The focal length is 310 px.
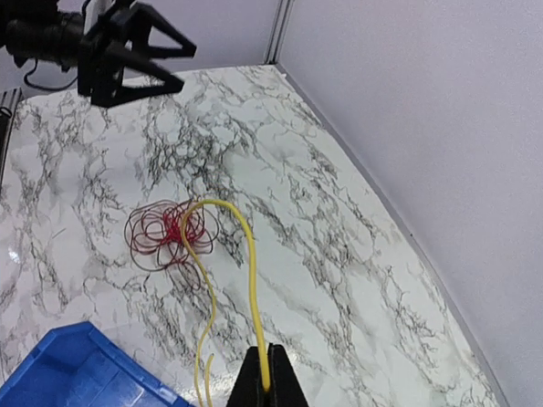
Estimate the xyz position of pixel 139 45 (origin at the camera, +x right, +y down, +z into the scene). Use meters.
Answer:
(-0.147, -0.177, 0.300)

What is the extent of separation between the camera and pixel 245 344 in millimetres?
393

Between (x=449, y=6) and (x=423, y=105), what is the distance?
0.601ft

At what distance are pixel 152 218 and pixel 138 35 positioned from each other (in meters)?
0.281

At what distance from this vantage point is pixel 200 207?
1.659 feet

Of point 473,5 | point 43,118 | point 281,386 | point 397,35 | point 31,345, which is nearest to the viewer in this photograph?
point 281,386

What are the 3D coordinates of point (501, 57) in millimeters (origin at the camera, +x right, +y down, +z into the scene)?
(339, -212, 341)

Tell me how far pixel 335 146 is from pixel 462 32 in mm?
369

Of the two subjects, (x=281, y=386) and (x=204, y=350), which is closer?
(x=281, y=386)

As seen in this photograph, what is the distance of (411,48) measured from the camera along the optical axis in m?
0.482

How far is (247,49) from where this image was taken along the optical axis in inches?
33.53

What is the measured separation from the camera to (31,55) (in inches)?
9.10

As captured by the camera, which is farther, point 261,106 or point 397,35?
point 261,106

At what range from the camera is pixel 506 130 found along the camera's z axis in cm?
36.8

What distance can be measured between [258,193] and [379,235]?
0.235m

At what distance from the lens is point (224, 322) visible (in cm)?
40.4

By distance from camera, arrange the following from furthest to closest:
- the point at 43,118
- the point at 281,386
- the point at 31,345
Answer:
the point at 43,118, the point at 31,345, the point at 281,386

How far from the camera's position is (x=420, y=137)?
523 mm

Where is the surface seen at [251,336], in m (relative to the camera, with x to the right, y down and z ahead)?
(-0.027, 0.180, 0.401)

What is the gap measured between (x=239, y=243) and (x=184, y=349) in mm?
184

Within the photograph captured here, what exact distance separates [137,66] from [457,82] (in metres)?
0.463

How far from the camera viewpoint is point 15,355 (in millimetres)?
291

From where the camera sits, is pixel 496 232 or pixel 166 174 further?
pixel 166 174
